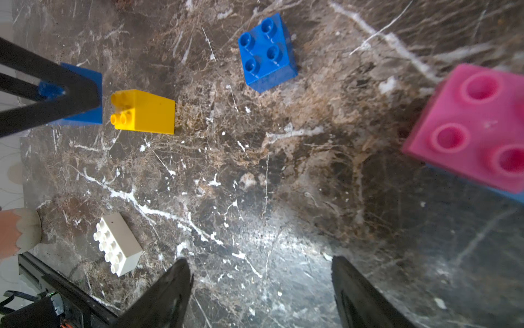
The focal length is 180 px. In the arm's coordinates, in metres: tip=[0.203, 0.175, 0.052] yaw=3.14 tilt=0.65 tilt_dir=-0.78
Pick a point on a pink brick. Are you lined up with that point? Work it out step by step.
Pink brick: at (466, 135)
Where the gripper would land if lowered vertically: (291, 235)
Offset right in the picture ≈ 0.075 m
Offset up in the picture ≈ 0.060 m
Picture right, in the arm's axes = (cos(yaw), sin(yaw)) = (cos(3.14), sin(3.14)) = (-1.000, 0.002)
Picture up, in the arm's axes = (-sin(yaw), cos(yaw)) = (-0.002, -1.000)
Move = offset right × picture right + offset up × picture up = 0.075 × (-1.000, 0.002) + 0.060 × (-0.002, -1.000) = (-0.075, -0.060) m
New position = tip + move = (0.203, 0.175) + (-0.075, -0.060) = (0.128, 0.115) m
Distance to move = √((-0.075)² + (-0.060)²) = 0.096 m
Lined up (within 0.02 m)? 0.096 ≥ 0.02, so no
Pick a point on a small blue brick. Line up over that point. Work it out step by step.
Small blue brick: at (264, 44)
Where the gripper would land if lowered vertically: (291, 235)
Offset right in the picture ≈ -0.011 m
Offset up in the picture ≈ 0.120 m
Picture right, in the arm's axes = (cos(yaw), sin(yaw)) = (cos(3.14), sin(3.14)) = (-1.000, 0.002)
Picture up, in the arm's axes = (-sin(yaw), cos(yaw)) = (-0.002, -1.000)
Move = offset right × picture right + offset up × picture up = -0.011 × (-1.000, 0.002) + 0.120 × (-0.002, -1.000) = (0.011, -0.120) m
New position = tip + move = (0.203, 0.175) + (0.011, -0.120) = (0.214, 0.055) m
Distance to move = √(0.011² + (-0.120)²) = 0.121 m
Already lined up (within 0.02 m)? 0.121 ≥ 0.02, so no
